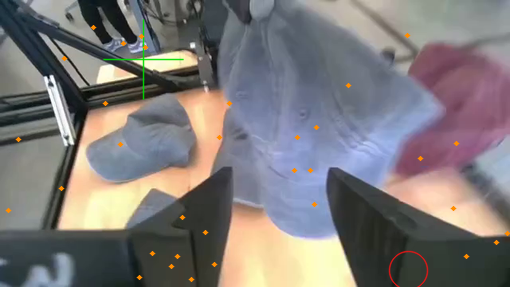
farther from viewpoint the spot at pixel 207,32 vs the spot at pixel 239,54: spot at pixel 207,32
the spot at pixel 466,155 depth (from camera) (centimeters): 40
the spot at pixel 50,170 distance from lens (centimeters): 53
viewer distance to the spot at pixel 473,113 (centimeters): 34
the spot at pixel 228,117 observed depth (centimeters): 53
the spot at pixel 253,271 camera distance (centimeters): 38
